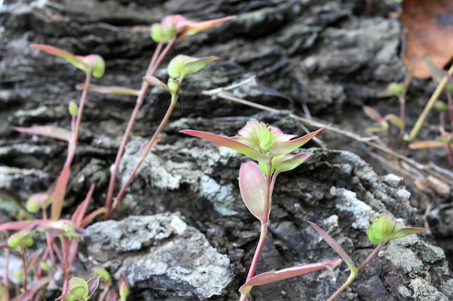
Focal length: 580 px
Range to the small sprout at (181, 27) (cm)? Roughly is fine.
20 cm
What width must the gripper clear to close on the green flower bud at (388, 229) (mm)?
8 mm
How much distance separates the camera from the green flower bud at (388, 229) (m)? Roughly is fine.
0.14 m
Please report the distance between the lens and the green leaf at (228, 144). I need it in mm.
138 mm
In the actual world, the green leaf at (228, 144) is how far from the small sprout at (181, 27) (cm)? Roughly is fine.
7 cm
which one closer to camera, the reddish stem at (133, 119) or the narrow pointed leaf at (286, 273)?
the narrow pointed leaf
